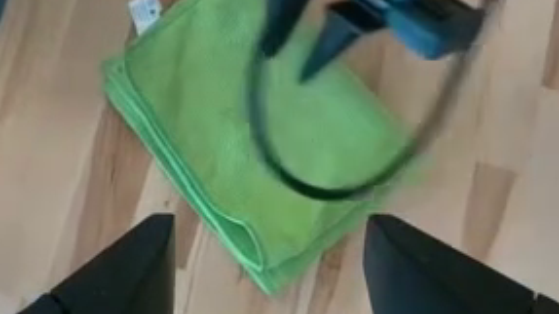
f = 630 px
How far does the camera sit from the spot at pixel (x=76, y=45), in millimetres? It's 444 mm away.
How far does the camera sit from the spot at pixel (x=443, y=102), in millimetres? It's 479 mm away.
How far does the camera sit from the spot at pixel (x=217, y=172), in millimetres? It's 445 mm away.
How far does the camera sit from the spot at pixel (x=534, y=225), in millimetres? It's 475 mm away.
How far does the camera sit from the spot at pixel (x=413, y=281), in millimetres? It's 87 mm away.
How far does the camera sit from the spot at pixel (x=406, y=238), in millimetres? It's 96 mm away.
